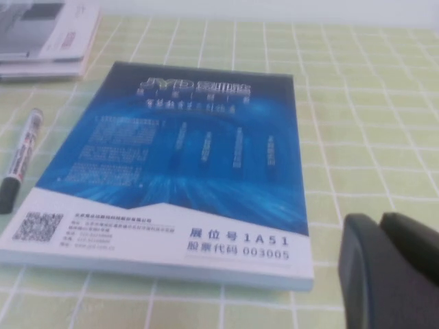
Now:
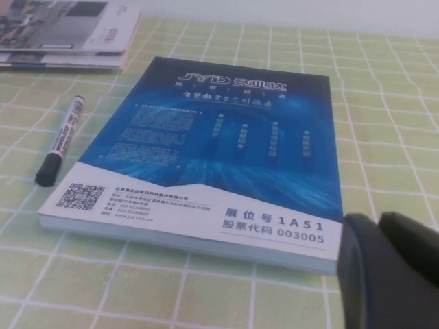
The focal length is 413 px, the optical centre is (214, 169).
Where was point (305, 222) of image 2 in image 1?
[270, 237]
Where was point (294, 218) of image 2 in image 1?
[259, 234]
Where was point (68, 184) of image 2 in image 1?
[25, 213]
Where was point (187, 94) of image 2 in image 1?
[149, 101]
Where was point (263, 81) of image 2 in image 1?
[227, 84]
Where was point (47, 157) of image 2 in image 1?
[4, 182]
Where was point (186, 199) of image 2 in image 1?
[149, 221]
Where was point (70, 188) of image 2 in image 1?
[27, 217]
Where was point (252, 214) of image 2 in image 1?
[217, 232]
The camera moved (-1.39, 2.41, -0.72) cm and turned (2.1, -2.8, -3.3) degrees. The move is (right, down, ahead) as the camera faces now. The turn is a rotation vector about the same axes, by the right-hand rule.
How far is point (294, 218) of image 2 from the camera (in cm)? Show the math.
In image 1: (259, 234)
Lens distortion: small
Corrected for the turn = (259, 234) rotated by (-2.1, 2.8, 3.3) degrees = (276, 253)
Shift in y = 253 - 218 = 35 px
Pixels from centre = 253 - 169 = 84 px
Depth = (focal length * move down - pixels from centre * move ahead) / shift = (413 * 2.41 - 84 * (-0.72)) / 35 = (995.33 - (-60.48)) / 35 = 1055.81 / 35 = 30.2 cm
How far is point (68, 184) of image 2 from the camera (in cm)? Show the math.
In image 1: (25, 213)
Lens distortion: small
Corrected for the turn = (25, 213) rotated by (-2.1, 2.8, 3.3) degrees = (46, 217)
Shift in y = 217 - 184 = 33 px
Pixels from centre = 217 - 169 = 48 px
Depth = (focal length * move down - pixels from centre * move ahead) / shift = (413 * 2.41 - 48 * (-0.72)) / 33 = (995.33 - (-34.56)) / 33 = 1029.89 / 33 = 31.2 cm
